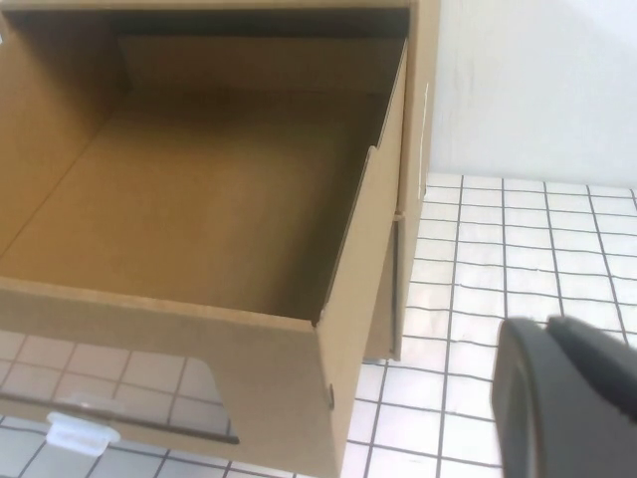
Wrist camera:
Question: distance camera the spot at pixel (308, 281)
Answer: 37.2 centimeters.

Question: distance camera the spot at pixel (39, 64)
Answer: 42.9 centimeters.

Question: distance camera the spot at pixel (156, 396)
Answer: 28.5 centimeters.

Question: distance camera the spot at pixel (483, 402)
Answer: 45.8 centimeters.

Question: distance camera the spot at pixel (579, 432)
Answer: 7.4 centimeters.

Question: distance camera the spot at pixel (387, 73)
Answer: 47.2 centimeters.

